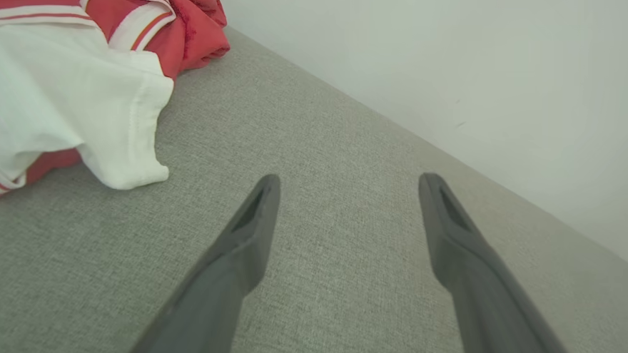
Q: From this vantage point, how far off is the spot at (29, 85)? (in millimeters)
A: 156 millimeters
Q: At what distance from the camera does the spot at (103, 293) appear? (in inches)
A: 6.6 inches
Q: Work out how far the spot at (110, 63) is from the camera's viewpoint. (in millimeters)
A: 199 millimeters
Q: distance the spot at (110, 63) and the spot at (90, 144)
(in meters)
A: 0.055 meters
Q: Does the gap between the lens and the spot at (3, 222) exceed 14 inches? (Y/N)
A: N
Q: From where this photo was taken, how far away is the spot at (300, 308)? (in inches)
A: 7.8 inches
